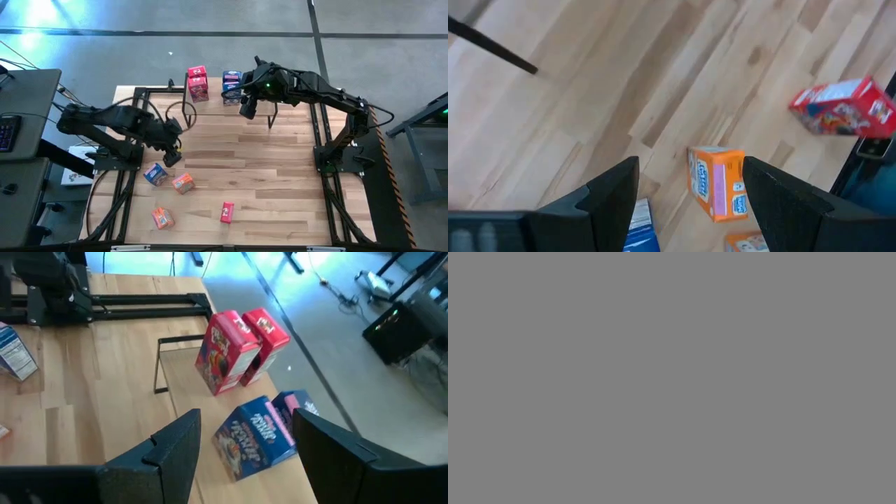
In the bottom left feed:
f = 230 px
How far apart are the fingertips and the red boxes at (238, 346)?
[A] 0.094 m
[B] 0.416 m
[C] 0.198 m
[C]

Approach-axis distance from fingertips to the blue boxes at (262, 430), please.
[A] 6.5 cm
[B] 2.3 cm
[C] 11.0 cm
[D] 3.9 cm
[C]

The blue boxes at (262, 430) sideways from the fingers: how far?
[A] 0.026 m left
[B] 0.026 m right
[B]

